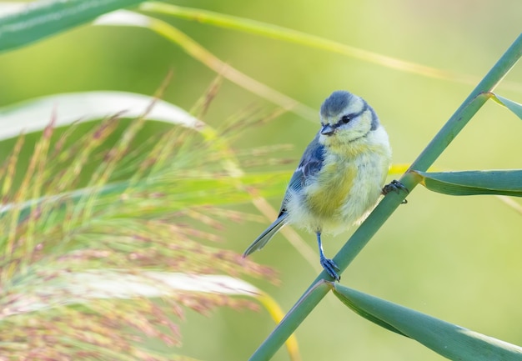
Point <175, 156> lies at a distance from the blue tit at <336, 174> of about 11.4 cm.
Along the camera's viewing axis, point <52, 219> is 54.4 cm out.
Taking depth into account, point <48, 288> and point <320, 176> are 18.8 cm apart.
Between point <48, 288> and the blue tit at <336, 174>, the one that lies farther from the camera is the blue tit at <336, 174>.
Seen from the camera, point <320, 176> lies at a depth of 63.4 cm.
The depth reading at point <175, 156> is 54.9 cm.
